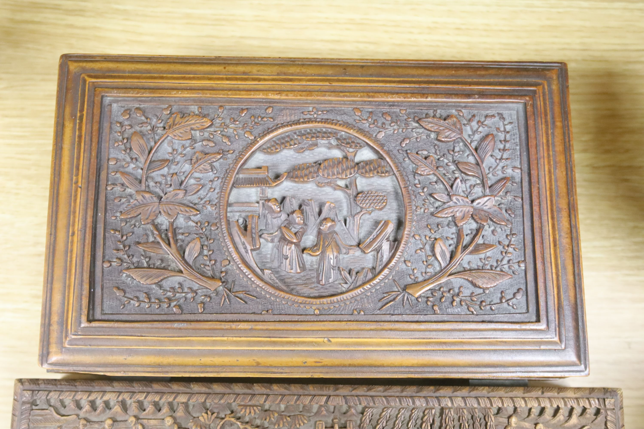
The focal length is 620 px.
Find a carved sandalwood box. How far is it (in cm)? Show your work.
Pixel: (315, 217)
Endpoints: (52, 213), (574, 225)
Apparent size = sqrt((574 - 52)^2 + (225 - 213)^2) = 522 px
Actual size: about 23.4 cm
Depth = focal length * actual size / apparent size = 620 * 23.4 / 522 = 27.8 cm
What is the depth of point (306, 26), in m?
0.321
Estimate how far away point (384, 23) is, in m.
0.322
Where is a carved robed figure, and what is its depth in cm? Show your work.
Pixel: (329, 251)
Endpoints: (326, 283), (330, 218)
Apparent size = sqrt((330 - 326)^2 + (283 - 218)^2) = 65 px
Actual size: about 2.9 cm
Depth = focal length * actual size / apparent size = 620 * 2.9 / 65 = 27.7 cm
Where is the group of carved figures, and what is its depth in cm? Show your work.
Pixel: (292, 242)
Endpoints: (259, 217), (339, 265)
Apparent size = sqrt((339 - 259)^2 + (265 - 217)^2) = 93 px
Actual size: about 4.2 cm
Depth = focal length * actual size / apparent size = 620 * 4.2 / 93 = 28.0 cm
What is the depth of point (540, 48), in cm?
32.2
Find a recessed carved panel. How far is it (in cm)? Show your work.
Pixel: (313, 212)
Endpoints: (107, 208), (526, 215)
Apparent size = sqrt((526 - 107)^2 + (215 - 208)^2) = 419 px
Actual size: about 18.9 cm
Depth = focal length * actual size / apparent size = 620 * 18.9 / 419 = 28.0 cm
